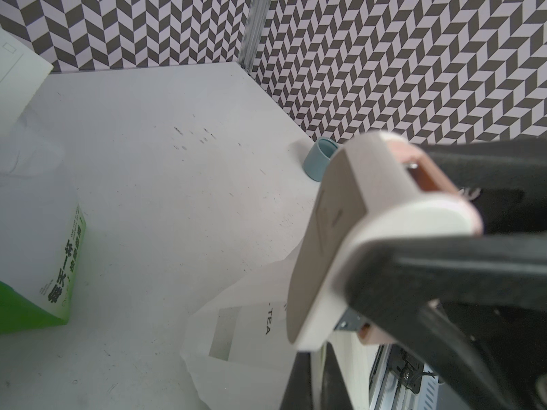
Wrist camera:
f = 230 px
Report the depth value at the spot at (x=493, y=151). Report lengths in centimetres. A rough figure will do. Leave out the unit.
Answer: 6
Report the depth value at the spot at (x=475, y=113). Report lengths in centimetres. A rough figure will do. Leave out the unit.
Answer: 45
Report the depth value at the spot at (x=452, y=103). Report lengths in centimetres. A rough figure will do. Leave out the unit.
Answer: 47
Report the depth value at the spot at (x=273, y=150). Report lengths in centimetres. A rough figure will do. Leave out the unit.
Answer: 57
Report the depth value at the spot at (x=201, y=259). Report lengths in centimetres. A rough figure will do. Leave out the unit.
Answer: 36
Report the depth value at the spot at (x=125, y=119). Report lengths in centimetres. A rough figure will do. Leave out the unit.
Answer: 45
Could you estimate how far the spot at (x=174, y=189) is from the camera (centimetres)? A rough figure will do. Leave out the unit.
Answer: 41
